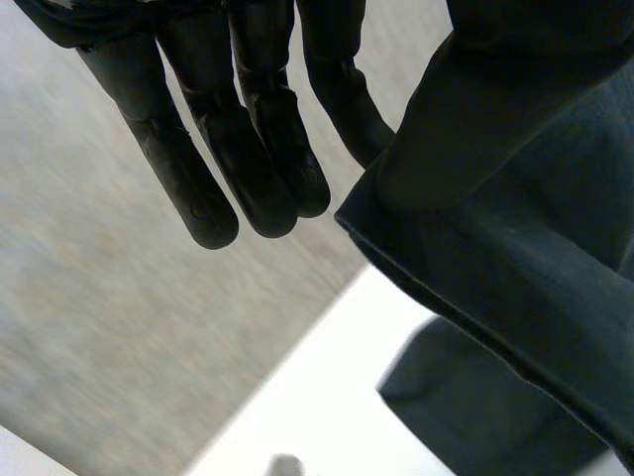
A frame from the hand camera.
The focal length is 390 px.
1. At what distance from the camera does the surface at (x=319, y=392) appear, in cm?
64.8cm.
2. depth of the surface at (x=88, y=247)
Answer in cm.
66.7cm.
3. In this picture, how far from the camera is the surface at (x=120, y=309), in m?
0.693m.
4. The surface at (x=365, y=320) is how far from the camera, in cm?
72.5cm.
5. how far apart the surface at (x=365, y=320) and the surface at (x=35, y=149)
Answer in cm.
63.0cm.
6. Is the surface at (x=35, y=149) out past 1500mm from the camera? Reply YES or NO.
NO.
